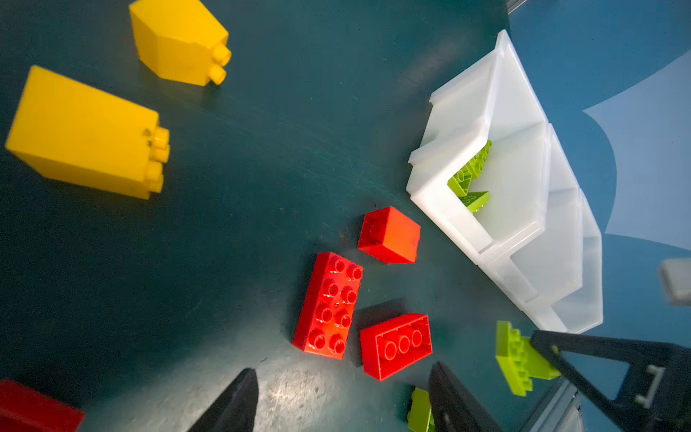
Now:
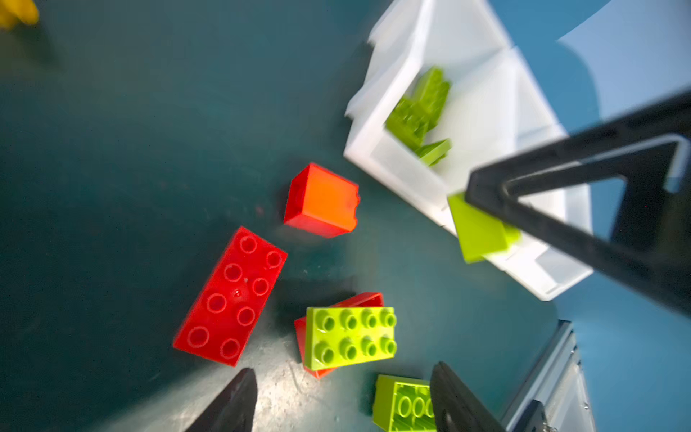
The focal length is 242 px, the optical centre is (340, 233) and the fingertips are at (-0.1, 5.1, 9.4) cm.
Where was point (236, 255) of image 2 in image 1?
[333, 273]
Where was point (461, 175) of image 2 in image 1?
[497, 225]
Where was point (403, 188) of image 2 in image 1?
[453, 231]
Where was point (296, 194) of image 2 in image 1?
[371, 227]
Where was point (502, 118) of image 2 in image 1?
[537, 182]
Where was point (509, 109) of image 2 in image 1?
[544, 175]
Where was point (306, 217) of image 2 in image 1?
[383, 248]
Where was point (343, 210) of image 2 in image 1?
[409, 245]
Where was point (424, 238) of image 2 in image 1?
[462, 273]
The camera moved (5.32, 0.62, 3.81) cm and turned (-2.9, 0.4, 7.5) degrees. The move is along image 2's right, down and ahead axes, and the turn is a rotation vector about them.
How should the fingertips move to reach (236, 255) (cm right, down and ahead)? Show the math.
In image 1: (333, 273)
Lens distortion: small
Corrected for the turn = (333, 273) rotated by (2.9, -0.4, -7.5) degrees = (336, 261)
Disparity in x = 336 - 236 = 100 px
Pixels from centre = 336 - 340 = -4 px
Depth = (focal length * move right - pixels from centre * move ahead) / disparity = (242 * 5.32 - (-4) * 3.81) / 100 = (1287.44 - (-15.24)) / 100 = 1302.68 / 100 = 13.0 cm
Right of the camera = (x - centre x) * depth / focal length = (236 - 340) * 13.0 / 242 = -5.6 cm
Down from the camera = (y - centre y) * depth / focal length = (255 - 233) * 13.0 / 242 = 1.2 cm
Offset = (right, down, depth) - fingertips = (-5.6, 1.2, 13.0) - (-0.1, 5.1, 9.4) = (-5.5, -3.9, 3.6) cm
Between the fingers? no
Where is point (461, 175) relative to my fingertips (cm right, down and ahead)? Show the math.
In image 1: (497, 225)
Lens distortion: small
Corrected for the turn = (497, 225) rotated by (2.9, -0.4, -7.5) degrees = (492, 192)
Disparity in x = 492 - 461 = 31 px
Pixels from centre = 492 - 340 = 152 px
Depth = (focal length * move right - pixels from centre * move ahead) / disparity = (242 * 5.32 - 152 * 3.81) / 31 = (1287.44 - 579.12) / 31 = 708.32 / 31 = 22.8 cm
Right of the camera ~ 11.4 cm
Down from the camera ~ -5.2 cm
Offset = (right, down, depth) - fingertips = (11.4, -5.2, 22.8) - (-0.1, 5.1, 9.4) = (11.5, -10.3, 13.4) cm
Between the fingers? no
